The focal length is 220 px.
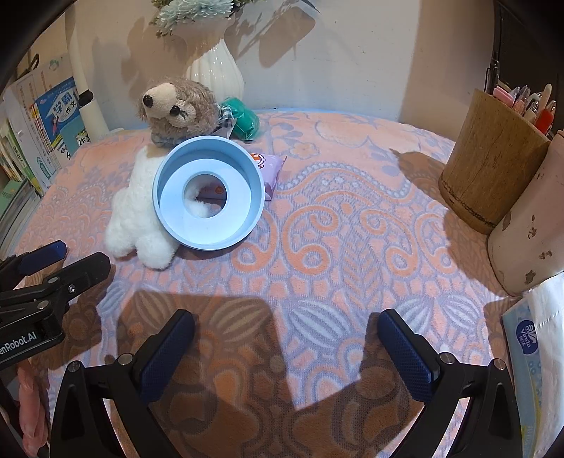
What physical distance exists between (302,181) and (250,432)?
176 millimetres

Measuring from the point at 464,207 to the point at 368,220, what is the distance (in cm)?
10.5

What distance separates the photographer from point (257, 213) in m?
0.128

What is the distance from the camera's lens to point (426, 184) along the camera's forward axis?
0.175 metres

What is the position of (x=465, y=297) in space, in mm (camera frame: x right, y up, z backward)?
(123, -34, -106)

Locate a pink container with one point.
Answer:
[529, 226]

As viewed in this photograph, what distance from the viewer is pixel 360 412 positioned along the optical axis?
0.078m

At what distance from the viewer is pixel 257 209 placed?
12.9 cm

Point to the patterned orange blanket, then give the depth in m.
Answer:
(353, 229), 0.143 m

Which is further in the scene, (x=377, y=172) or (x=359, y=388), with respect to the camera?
(x=377, y=172)

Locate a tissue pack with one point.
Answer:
(532,356)

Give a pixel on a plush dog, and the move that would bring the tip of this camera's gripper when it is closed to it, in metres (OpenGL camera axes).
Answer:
[141,197], offset (-0.091, 0.068, 0.017)

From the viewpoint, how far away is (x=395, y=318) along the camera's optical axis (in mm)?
91

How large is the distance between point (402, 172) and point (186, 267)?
20.7cm

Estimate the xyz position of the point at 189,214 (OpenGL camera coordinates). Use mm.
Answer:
(-56, 20, -120)

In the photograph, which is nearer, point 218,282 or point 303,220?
point 218,282

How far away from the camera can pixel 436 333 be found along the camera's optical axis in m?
0.097

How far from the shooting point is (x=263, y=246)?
0.445 ft

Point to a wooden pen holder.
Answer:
(490, 159)

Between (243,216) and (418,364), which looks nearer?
(418,364)

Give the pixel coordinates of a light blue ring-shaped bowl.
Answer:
[208, 194]

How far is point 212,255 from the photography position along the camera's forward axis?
0.131 meters

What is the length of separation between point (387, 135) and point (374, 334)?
24.5cm
